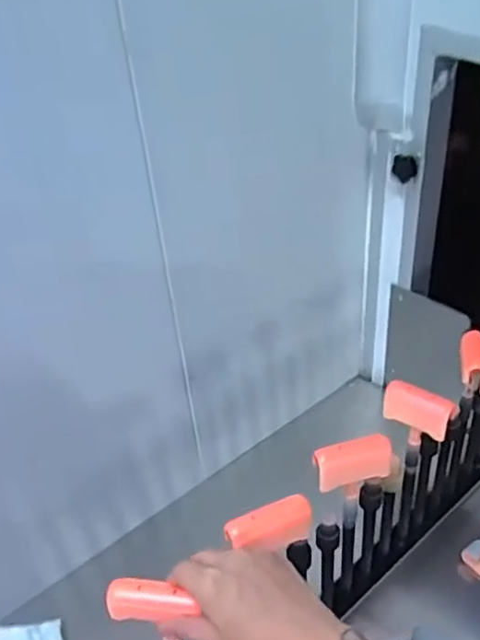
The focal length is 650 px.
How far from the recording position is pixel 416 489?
0.792m

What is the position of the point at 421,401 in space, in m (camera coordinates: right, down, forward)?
(0.195, 0.086, 0.669)

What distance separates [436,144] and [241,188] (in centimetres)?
28.5

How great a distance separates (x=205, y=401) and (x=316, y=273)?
283 millimetres

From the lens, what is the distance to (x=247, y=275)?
105.7cm

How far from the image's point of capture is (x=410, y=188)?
91.5cm

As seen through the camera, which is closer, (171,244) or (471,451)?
(471,451)

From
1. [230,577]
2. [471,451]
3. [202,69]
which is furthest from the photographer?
[202,69]

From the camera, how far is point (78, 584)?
83.7 cm

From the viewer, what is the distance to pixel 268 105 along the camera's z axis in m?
0.959

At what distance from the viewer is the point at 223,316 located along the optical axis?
3.530 ft

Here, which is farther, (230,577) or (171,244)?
(171,244)

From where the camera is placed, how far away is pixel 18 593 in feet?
2.587

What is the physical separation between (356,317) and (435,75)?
1.261 ft

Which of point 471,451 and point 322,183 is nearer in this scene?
point 471,451

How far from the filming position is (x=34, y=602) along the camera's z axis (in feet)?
2.628

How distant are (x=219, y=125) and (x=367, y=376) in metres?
0.461

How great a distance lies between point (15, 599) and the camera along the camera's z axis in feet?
2.577

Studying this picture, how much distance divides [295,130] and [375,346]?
1.177ft

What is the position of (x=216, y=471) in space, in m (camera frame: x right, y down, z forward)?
(-0.034, 0.232, 0.977)

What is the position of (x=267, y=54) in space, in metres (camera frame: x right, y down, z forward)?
(0.047, -0.327, 0.933)

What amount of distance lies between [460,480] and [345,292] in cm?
35.7

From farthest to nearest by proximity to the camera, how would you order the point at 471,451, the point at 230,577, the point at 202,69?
1. the point at 202,69
2. the point at 471,451
3. the point at 230,577
